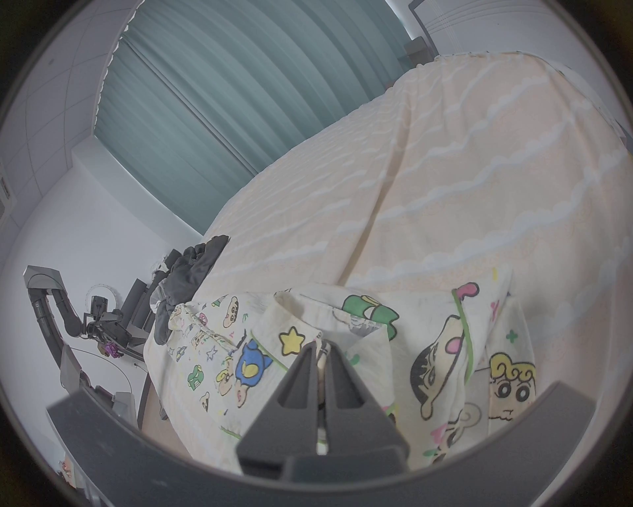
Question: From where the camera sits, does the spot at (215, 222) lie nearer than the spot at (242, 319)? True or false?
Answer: False.

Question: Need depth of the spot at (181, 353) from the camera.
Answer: ~28.0 centimeters.

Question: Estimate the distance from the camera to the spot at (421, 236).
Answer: ~15.0 centimeters.

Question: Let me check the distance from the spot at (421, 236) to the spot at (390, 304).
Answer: ~7.8 centimeters.

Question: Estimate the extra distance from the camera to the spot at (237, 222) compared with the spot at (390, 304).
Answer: ~53.6 centimeters.

